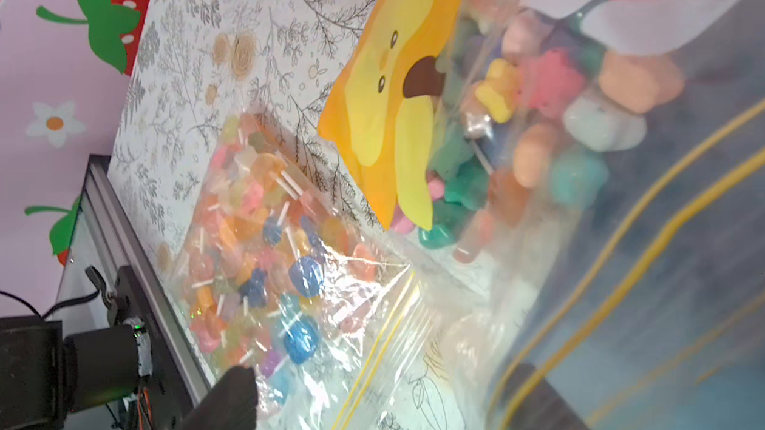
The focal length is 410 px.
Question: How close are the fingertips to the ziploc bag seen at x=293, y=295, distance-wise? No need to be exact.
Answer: around 16 cm

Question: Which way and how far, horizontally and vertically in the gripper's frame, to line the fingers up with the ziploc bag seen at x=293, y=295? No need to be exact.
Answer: left: 5 cm / down: 9 cm

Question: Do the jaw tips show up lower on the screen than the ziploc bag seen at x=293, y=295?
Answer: yes

